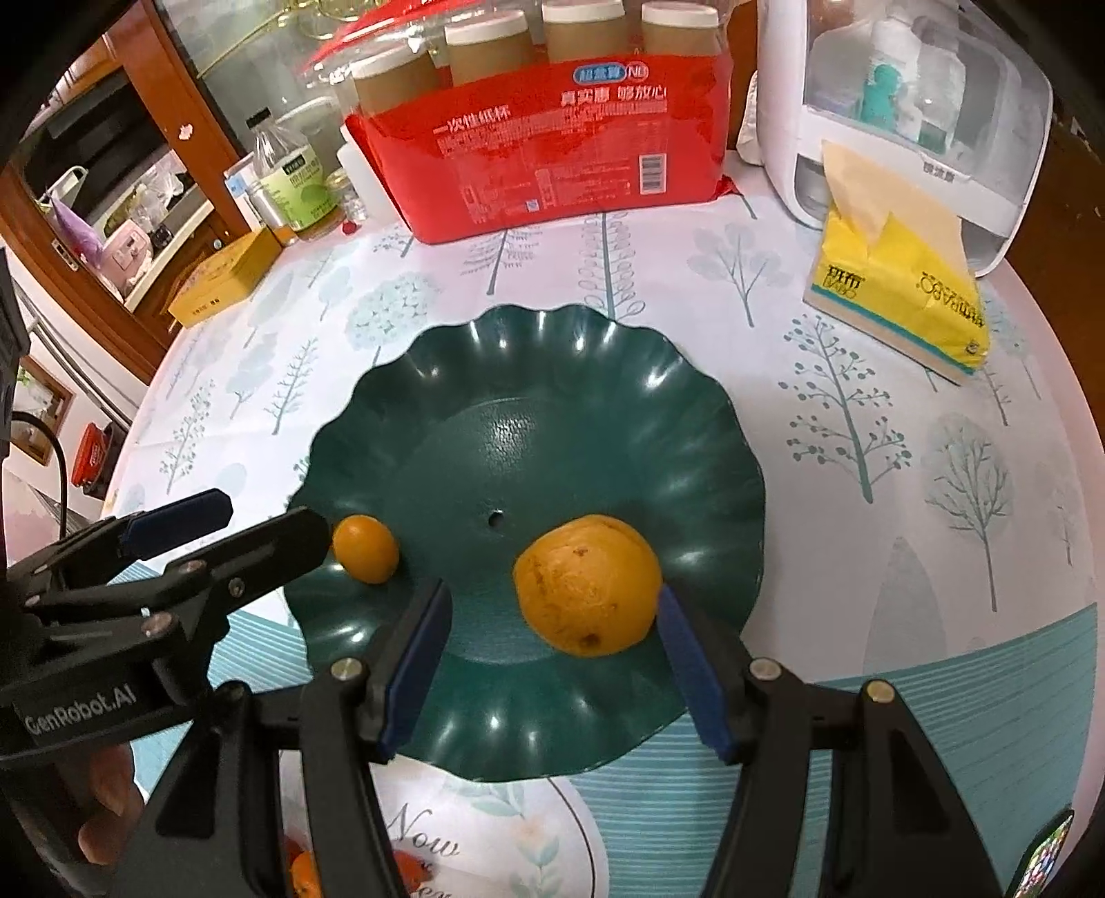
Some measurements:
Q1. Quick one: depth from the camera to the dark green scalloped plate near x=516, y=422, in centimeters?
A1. 22.1 centimeters.

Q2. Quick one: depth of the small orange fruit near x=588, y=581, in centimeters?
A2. 13.7 centimeters.

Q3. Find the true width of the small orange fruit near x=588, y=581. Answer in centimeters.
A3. 5.1 centimeters.

